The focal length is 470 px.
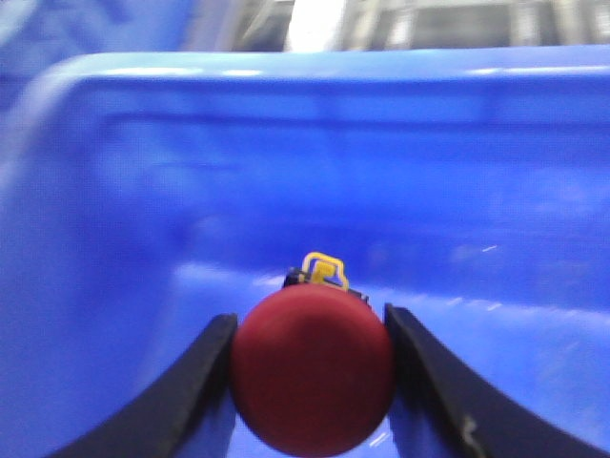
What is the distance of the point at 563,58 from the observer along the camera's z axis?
0.178 meters

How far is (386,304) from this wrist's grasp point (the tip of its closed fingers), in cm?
2.4

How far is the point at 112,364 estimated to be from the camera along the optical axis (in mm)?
292

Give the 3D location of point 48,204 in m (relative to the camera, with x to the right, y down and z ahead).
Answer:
(-0.126, -0.007, 0.236)

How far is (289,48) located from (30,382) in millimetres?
348

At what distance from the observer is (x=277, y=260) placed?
34.3cm

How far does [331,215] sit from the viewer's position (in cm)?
32.5

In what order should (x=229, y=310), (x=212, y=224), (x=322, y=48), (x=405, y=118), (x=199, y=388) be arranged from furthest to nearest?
(x=322, y=48) → (x=212, y=224) → (x=229, y=310) → (x=405, y=118) → (x=199, y=388)

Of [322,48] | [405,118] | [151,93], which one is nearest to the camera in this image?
[405,118]

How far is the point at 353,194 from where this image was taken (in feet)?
0.956

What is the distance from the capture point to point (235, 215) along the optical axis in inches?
13.97

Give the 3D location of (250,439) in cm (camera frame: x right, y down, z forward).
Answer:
(-3.2, 13.8, 29.5)

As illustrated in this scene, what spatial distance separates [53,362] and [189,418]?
0.690ft

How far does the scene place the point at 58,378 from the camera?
0.819 feet

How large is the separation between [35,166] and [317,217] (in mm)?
176

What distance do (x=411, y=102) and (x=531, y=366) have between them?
0.589 feet

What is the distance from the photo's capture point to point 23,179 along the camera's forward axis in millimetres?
222

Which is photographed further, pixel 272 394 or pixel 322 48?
pixel 322 48

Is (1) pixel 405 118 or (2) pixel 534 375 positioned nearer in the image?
(1) pixel 405 118

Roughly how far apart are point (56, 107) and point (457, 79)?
0.625 feet

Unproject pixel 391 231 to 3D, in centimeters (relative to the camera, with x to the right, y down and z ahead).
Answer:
(6.2, 0.9, 32.7)

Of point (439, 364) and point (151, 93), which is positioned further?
point (151, 93)

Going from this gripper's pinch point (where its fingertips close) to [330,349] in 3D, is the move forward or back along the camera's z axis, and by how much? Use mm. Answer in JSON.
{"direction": "back", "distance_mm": 17}

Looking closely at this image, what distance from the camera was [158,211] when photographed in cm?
32.5

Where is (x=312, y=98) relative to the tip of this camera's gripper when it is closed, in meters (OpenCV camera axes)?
(0.002, -0.086, 0.097)

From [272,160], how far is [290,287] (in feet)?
0.568

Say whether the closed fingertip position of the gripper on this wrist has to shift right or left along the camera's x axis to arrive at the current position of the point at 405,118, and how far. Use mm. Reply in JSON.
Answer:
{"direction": "right", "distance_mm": 44}
